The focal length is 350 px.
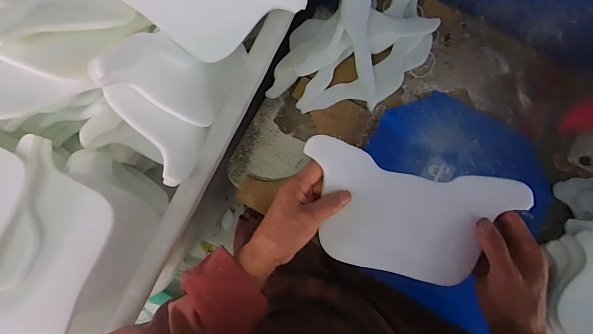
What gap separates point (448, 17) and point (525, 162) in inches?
10.93

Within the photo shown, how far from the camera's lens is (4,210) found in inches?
13.91

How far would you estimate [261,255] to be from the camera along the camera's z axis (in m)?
0.37

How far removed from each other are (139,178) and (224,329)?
0.871 ft

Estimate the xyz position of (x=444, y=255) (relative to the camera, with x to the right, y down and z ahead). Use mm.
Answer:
(173, 104, 420)

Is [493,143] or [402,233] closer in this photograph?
[402,233]

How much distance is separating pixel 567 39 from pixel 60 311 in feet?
2.69

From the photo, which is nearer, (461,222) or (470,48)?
(461,222)

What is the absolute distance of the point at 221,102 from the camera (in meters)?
0.44

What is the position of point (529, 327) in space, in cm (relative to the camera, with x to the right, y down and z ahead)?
(24.0, 16.6, 37.2)

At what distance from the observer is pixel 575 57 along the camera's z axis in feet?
2.01

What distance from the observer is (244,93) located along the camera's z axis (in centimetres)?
44.7

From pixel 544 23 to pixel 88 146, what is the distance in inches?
28.17

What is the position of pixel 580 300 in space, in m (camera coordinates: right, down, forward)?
(0.476, 0.225, 0.613)

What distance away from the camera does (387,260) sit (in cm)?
40.4

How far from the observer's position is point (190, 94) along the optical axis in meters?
0.43

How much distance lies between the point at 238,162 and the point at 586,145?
1.403ft

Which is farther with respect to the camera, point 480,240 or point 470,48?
point 470,48

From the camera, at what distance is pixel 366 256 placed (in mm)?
403

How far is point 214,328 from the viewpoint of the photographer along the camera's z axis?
1.153 ft

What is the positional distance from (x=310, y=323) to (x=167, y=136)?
13.29 inches
